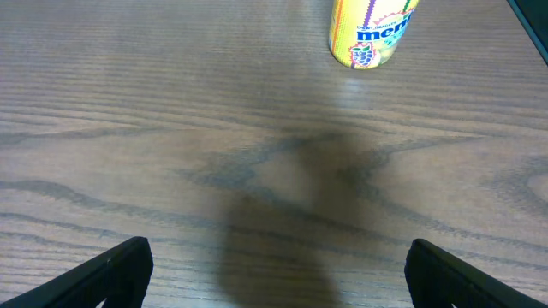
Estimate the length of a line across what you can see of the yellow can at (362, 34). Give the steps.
Actual size ≈ 5.4 cm
Opposite edges: (330, 34), (402, 34)
Apparent size = 402 − 330 = 72 px
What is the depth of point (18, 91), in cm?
24.5
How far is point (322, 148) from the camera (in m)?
0.21
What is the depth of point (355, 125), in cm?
21.6
